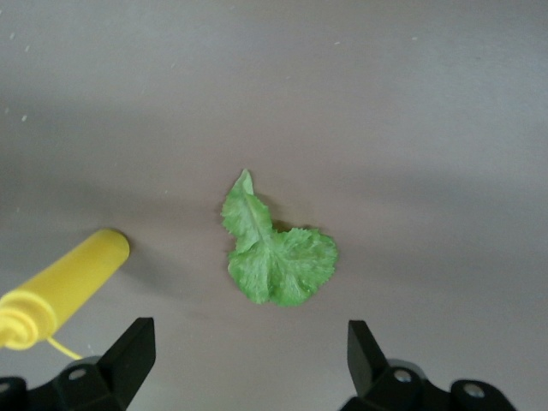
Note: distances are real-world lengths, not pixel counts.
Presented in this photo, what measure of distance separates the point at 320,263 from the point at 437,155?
0.172 meters

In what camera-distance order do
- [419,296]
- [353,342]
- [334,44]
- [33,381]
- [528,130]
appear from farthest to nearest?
[33,381] → [419,296] → [528,130] → [334,44] → [353,342]

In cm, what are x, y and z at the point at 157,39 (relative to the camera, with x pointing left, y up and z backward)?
(11.4, 16.1, -31.6)

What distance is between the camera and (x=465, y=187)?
0.357 meters

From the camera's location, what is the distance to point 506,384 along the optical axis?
444mm

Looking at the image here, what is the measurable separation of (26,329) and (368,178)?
0.331 metres

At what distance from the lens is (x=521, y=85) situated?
322mm

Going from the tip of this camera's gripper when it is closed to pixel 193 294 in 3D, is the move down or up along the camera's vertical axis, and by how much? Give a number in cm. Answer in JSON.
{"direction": "down", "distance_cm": 5.0}

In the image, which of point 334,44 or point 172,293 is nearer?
point 334,44

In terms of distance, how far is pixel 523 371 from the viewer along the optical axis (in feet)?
1.433

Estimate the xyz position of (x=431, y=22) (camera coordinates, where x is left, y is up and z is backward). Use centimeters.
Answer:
(-14.5, 17.2, -30.6)

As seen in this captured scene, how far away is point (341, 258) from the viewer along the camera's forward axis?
0.389 m

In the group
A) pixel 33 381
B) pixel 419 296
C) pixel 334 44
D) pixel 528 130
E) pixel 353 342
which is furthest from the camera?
pixel 33 381

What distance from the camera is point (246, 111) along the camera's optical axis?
0.336m

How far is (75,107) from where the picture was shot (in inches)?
13.31

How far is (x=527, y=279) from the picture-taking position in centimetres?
39.2

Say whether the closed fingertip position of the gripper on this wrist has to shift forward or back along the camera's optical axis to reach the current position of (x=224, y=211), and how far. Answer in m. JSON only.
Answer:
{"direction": "forward", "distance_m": 0.202}

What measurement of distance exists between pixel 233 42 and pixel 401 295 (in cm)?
34.1

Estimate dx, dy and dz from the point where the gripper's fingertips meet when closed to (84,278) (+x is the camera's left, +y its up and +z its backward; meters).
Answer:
(0.167, -0.007, -0.140)

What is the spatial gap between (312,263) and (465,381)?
0.929ft

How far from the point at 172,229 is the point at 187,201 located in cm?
3.9

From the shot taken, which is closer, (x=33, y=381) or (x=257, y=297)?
(x=257, y=297)

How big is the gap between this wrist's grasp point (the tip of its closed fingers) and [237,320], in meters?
0.275

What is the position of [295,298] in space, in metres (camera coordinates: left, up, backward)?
(-0.023, -0.109, -0.394)

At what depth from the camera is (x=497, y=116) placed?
1.089ft

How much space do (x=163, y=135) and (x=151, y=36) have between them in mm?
94

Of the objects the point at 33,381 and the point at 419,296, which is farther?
the point at 33,381
